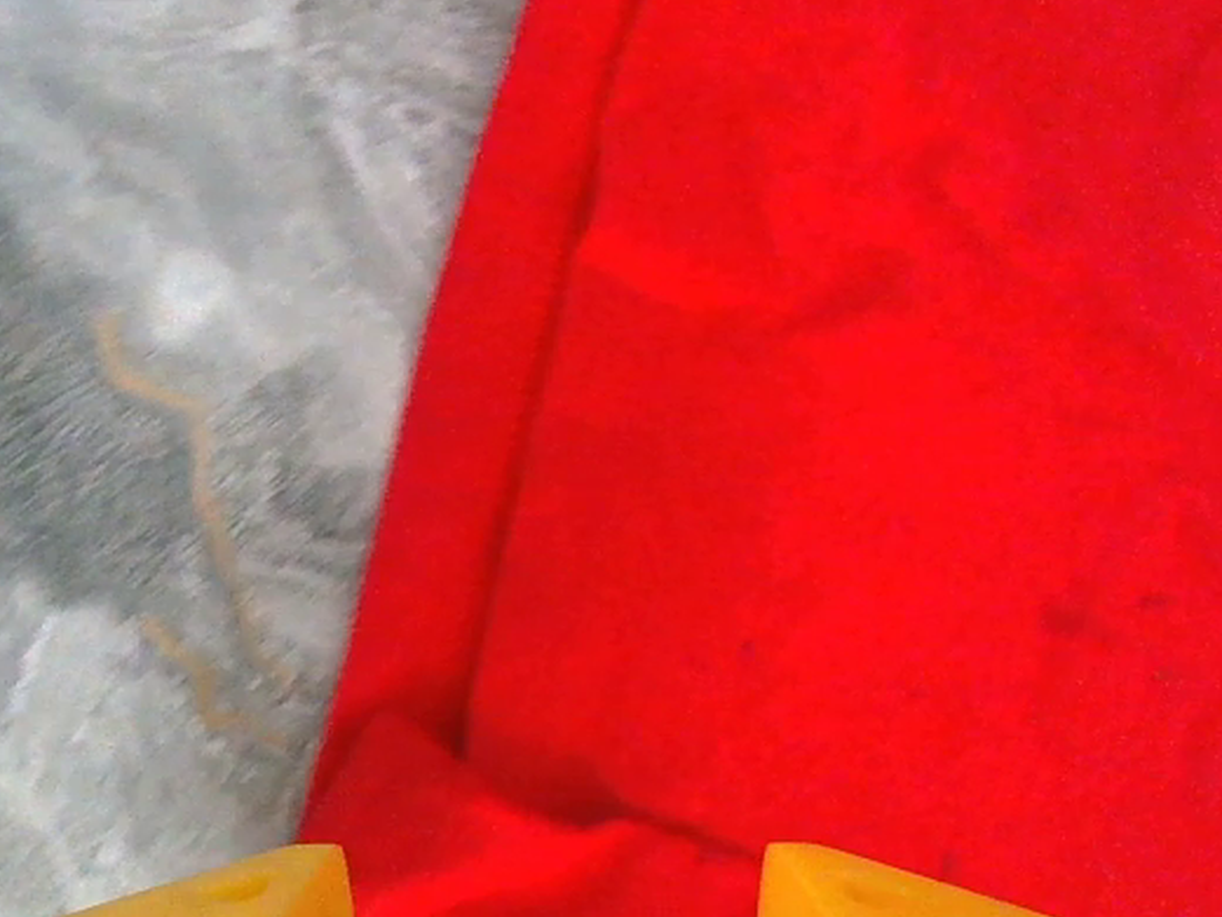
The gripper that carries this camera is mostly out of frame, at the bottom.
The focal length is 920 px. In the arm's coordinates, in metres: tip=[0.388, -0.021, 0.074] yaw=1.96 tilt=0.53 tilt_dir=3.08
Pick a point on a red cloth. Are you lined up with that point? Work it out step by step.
Red cloth: at (836, 503)
Going straight down, the gripper lands at: (479, 794)
Gap right in the picture ≈ 0.066 m
Gap up in the picture ≈ 0.044 m
Picture right, in the arm's axes = (cos(yaw), sin(yaw)) = (cos(1.96), sin(1.96)) = (-0.379, 0.925)
Picture up, in the arm's axes = (-sin(yaw), cos(yaw)) = (-0.925, -0.379)
Move = gap right × picture right + gap up × picture up = 0.066 × (-0.379, 0.925) + 0.044 × (-0.925, -0.379) = (-0.066, 0.044) m
Goal = tip + move = (0.388, -0.021) + (-0.066, 0.044) = (0.322, 0.023) m
Distance to move = √((-0.066)² + 0.044²) = 0.079 m
Lined up (within 0.02 m)? 0.079 ≥ 0.02, so no
